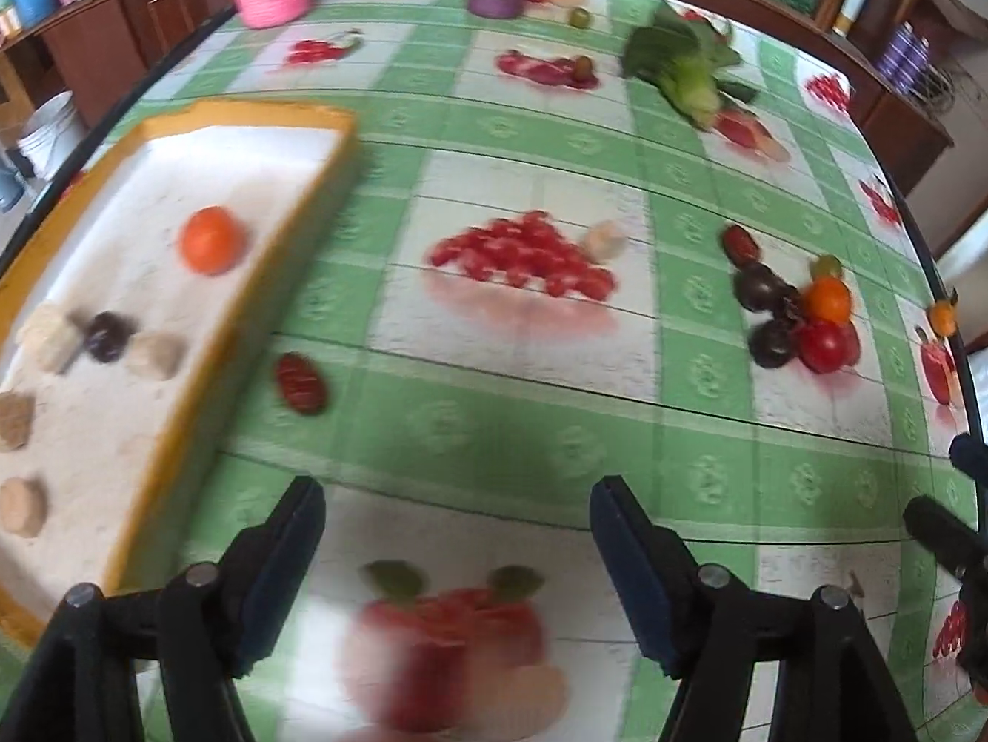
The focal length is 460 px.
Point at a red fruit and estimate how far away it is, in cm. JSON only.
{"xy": [300, 382], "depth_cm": 17.7}
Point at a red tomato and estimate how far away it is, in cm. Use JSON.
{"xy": [826, 348], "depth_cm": 18.9}
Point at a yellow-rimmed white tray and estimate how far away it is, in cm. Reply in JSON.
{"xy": [285, 238], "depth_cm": 17.3}
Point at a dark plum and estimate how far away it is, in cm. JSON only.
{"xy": [109, 336], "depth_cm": 17.7}
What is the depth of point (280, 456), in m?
0.176
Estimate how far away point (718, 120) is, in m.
0.304
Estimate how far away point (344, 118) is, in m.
0.207
